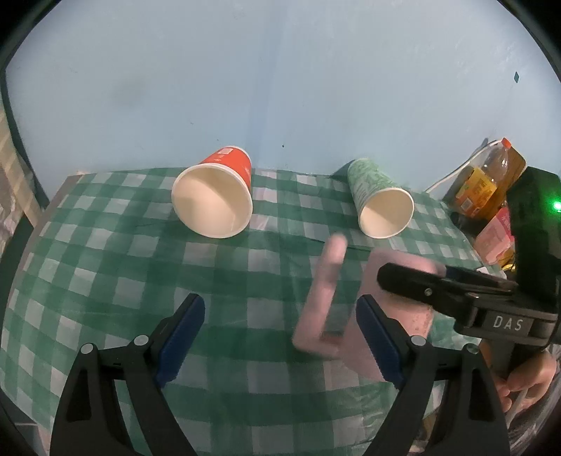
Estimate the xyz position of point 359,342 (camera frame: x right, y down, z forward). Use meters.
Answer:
(0.059, 0.077, 0.136)

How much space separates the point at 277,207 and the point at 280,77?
0.613ft

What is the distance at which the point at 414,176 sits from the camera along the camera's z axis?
0.40 meters

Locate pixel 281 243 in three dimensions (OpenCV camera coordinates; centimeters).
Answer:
(0.4, 0.8, 25.6)

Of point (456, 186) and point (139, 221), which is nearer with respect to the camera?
point (139, 221)

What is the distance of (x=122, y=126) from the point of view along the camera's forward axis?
23.6cm

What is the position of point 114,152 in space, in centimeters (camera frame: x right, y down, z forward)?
(-27.5, -14.0, 26.2)

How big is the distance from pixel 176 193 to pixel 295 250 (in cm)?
14.9

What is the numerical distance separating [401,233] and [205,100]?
0.37 meters

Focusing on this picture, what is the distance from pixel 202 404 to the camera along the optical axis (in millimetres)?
126

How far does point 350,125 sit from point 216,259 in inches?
11.33

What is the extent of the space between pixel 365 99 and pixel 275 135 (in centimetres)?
15.8

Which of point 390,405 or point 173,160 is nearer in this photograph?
point 390,405

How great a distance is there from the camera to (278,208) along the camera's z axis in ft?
0.97

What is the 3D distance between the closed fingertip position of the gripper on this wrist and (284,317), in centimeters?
7.8

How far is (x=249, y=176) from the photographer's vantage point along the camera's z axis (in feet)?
0.79

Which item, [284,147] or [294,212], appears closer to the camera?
[294,212]

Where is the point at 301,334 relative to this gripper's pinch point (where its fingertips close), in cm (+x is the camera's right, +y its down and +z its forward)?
(1.7, 4.0, 2.3)

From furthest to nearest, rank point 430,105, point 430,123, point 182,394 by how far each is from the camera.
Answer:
point 430,123
point 430,105
point 182,394

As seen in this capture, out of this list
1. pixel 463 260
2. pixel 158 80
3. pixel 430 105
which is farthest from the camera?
pixel 463 260

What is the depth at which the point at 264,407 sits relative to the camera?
5.35 inches

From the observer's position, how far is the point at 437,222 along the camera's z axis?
15.07 inches

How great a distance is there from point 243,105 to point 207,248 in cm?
20.3

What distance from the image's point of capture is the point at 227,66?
212mm

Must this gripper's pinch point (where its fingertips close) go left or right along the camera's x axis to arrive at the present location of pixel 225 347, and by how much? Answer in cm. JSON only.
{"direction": "left", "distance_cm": 4.6}

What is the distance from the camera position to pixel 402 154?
356mm

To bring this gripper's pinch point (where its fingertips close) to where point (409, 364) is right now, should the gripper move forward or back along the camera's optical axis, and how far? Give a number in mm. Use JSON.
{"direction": "back", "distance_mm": 75}
